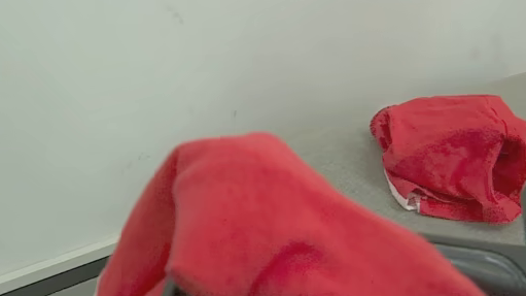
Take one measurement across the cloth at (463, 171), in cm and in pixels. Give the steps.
Physical span ≈ 13.5 cm
Endpoints: (463, 96), (463, 220)
Span in pixels = 220 − 96 = 124 px
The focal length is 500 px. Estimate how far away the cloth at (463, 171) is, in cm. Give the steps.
Depth = focal length × physical span ÷ span in pixels = 500 × 13.5 ÷ 124 = 54.4 cm
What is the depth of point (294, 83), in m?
0.90
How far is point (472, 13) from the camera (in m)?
1.13
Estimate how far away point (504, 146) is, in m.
0.51
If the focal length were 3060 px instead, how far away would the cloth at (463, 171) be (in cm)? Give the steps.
Depth = focal length × physical span ÷ span in pixels = 3060 × 13.5 ÷ 124 = 333.1 cm
